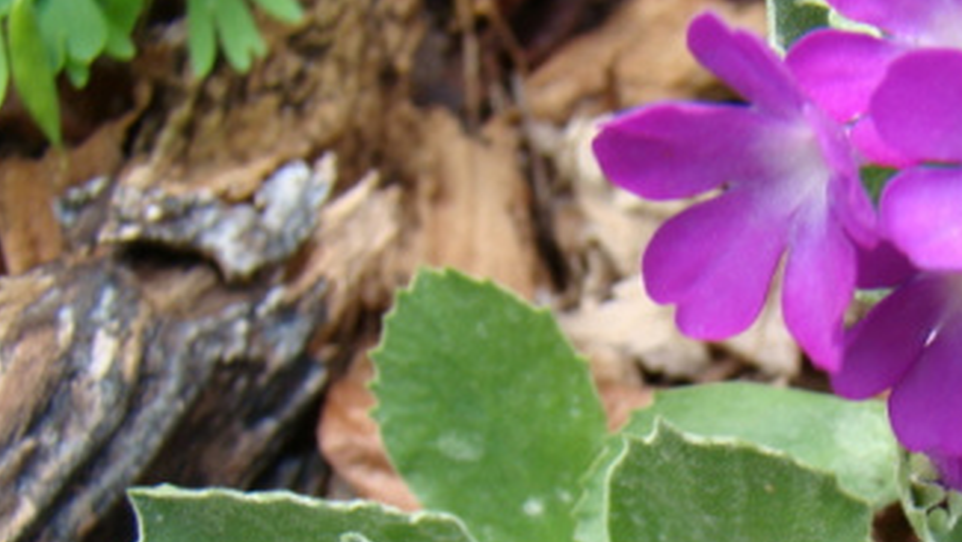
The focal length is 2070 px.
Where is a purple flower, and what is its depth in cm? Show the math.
Position in the image: (753, 202)
Opposite edges: (691, 22), (818, 362)
Size in the image = √((818 − 691)² + (362 − 22)²) = 363 px
Actual size ≈ 2.9 cm
Distance from the camera = focal length × actual size / size in the image = 2070 × 2.9 / 363 = 16.5 cm
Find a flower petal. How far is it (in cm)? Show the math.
Position in the image: (685, 149)
Opposite edges: (596, 158), (777, 134)
Size in the image = √((777 − 596)² + (158 − 134)²) = 183 px
Actual size ≈ 1.5 cm
Distance from the camera = focal length × actual size / size in the image = 2070 × 1.5 / 183 = 17.0 cm
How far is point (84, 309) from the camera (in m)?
0.220
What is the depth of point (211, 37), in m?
0.231
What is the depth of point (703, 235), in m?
0.171
